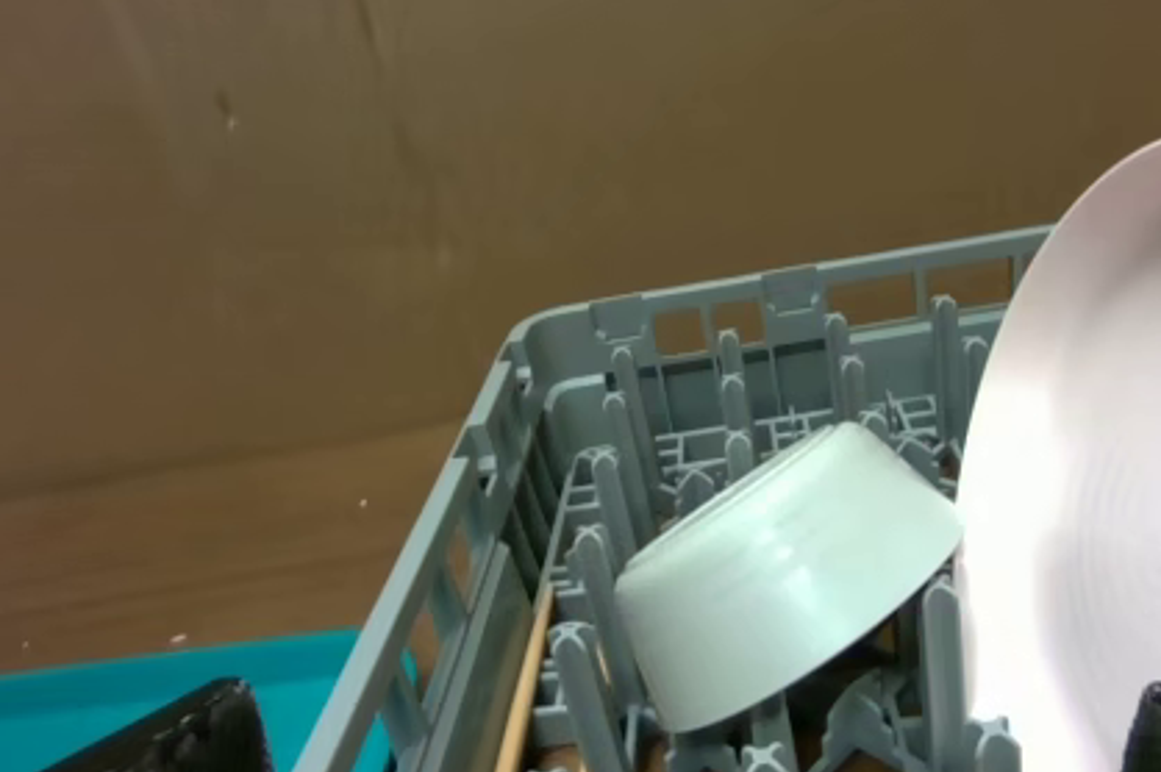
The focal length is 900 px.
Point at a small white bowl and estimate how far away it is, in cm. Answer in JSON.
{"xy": [776, 573], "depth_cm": 23.8}
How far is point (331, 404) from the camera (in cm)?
63.0
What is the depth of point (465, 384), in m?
0.626
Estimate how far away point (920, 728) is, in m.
0.297
